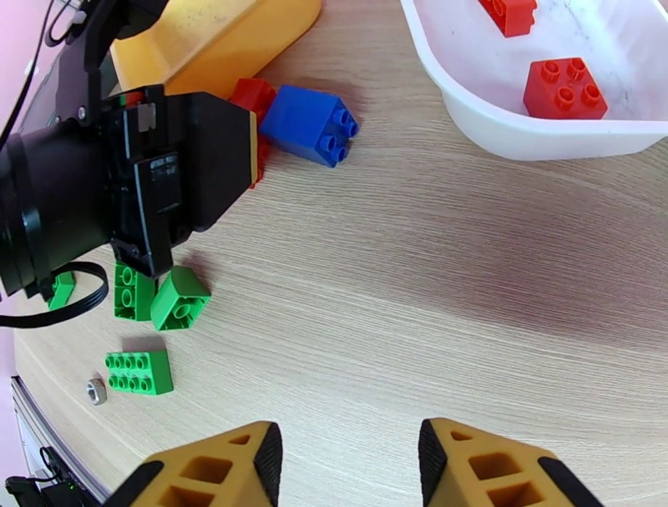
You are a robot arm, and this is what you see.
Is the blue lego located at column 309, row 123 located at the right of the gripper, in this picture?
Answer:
No
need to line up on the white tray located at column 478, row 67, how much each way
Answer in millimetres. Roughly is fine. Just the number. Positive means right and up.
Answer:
[+77, +108]
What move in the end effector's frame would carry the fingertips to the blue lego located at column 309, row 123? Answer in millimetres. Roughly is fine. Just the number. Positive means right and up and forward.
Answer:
[-20, +70, +126]
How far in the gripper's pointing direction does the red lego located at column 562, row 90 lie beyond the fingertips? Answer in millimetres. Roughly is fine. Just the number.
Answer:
86
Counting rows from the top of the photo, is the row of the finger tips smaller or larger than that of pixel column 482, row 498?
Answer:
Smaller
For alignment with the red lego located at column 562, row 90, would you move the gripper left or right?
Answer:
right
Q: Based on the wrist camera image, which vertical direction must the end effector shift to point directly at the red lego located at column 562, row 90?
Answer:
up
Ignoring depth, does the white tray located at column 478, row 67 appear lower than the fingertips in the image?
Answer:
No
